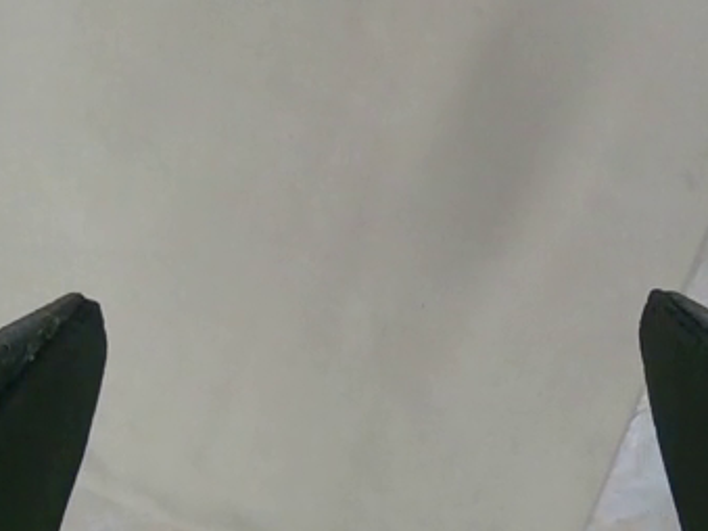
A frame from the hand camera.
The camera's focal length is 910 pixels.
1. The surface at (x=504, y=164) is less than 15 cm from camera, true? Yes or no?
No.
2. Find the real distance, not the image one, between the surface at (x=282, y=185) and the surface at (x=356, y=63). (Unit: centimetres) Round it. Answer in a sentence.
The actual distance between the surface at (x=282, y=185) and the surface at (x=356, y=63) is close to 5 cm.
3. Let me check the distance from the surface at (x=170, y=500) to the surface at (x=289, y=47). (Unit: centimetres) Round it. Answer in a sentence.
The distance separating the surface at (x=170, y=500) and the surface at (x=289, y=47) is roughly 18 cm.
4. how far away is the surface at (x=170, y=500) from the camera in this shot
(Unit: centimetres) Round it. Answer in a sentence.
From where the picture was taken, the surface at (x=170, y=500) is about 36 cm away.
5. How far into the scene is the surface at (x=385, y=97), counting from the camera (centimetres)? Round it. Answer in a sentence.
The photo places the surface at (x=385, y=97) at a depth of 32 cm.
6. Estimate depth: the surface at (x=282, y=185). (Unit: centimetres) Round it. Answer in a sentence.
The photo places the surface at (x=282, y=185) at a depth of 33 cm.
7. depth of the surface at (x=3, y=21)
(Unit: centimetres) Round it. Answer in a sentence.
Relative to the camera, the surface at (x=3, y=21) sits at a depth of 34 cm.
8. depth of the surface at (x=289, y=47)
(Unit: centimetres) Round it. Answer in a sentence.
The surface at (x=289, y=47) has a depth from the camera of 32 cm.
